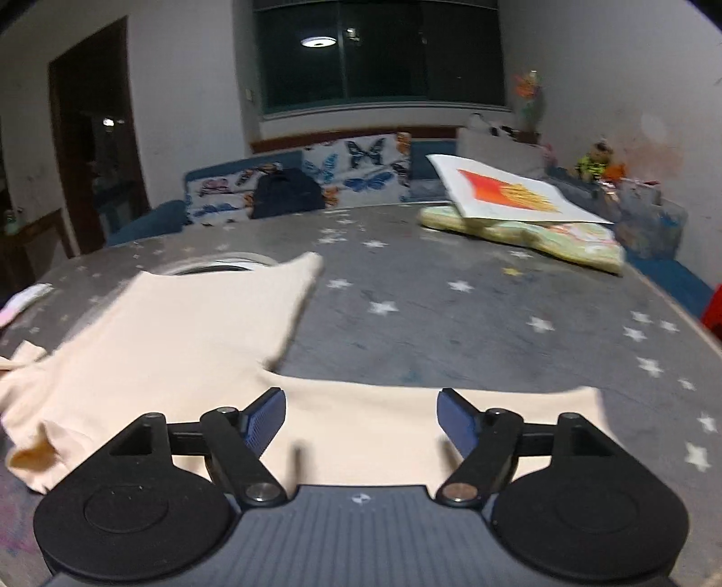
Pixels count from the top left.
Prompt: Checking: how far is the spot at pixel 138,284 from the spot at pixel 421,66 in millimetres? Tell me briefly.
Response: roughly 2779 mm

Prompt: The spot at pixel 292,408 and the spot at pixel 217,416: which one is nearer to the camera? Answer in a sentence.
Response: The spot at pixel 217,416 sits closer.

Prompt: Find any table and give the pixel.
Response: 451,325

